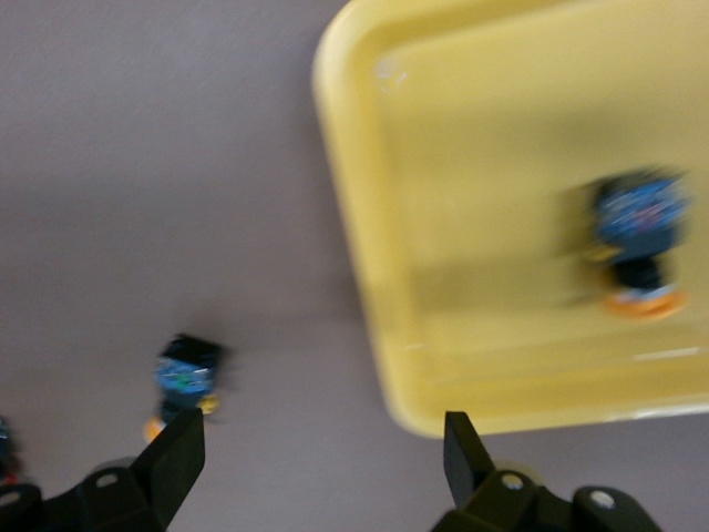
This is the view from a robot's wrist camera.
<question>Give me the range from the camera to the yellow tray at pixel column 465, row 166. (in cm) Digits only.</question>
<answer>23.9</answer>
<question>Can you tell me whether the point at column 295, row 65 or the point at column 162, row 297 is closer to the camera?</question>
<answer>point at column 295, row 65</answer>
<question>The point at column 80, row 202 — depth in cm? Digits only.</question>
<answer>26.5</answer>
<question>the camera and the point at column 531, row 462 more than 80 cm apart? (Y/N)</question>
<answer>N</answer>
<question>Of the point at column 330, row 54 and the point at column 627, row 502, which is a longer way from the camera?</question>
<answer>point at column 330, row 54</answer>
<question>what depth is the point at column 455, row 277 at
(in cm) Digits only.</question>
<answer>26.7</answer>
